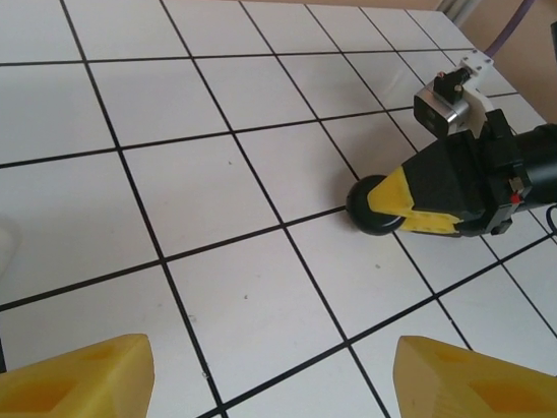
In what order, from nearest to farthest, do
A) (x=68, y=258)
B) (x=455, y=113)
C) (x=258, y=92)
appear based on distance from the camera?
(x=68, y=258) → (x=455, y=113) → (x=258, y=92)

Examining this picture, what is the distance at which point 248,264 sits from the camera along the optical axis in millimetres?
291

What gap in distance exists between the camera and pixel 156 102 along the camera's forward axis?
346 millimetres

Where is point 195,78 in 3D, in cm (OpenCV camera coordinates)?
(-7.9, -12.4, 38.0)

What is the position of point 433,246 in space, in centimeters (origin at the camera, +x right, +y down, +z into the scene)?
(14.1, 3.4, 36.8)

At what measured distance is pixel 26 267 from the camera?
0.237m

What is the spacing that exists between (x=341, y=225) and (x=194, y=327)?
0.501 feet

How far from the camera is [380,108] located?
1.515 ft

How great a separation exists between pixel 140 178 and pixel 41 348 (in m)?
0.132

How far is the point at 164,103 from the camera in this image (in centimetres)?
34.9

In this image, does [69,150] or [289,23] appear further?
[289,23]

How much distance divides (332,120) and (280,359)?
0.252 metres

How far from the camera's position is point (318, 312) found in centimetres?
29.0

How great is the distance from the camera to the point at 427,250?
0.363 meters

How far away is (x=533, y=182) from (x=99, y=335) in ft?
0.979

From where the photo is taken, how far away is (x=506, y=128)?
27.0 centimetres

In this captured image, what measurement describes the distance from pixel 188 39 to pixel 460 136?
0.279 metres

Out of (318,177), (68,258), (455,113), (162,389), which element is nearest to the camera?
(162,389)

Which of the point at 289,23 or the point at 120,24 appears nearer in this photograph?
the point at 120,24

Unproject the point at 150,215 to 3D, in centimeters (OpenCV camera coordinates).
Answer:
(-9.1, 0.4, 28.6)

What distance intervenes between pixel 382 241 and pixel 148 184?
200 mm

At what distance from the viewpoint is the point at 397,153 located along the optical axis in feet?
1.400
